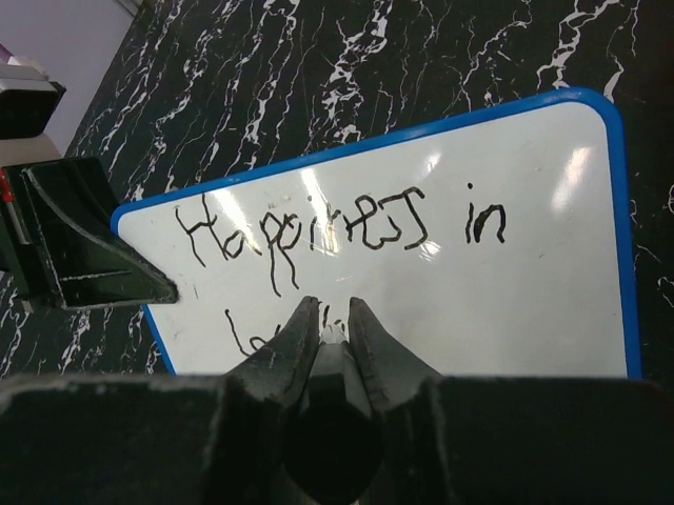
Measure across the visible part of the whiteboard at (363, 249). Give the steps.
Physical span ≈ 27.4 cm
Endpoints: (154, 265), (630, 230)
Span in pixels = √((630 − 154)² + (265 − 230)²) = 477 px
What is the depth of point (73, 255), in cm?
28.0
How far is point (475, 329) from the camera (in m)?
0.217
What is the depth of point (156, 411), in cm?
3.3
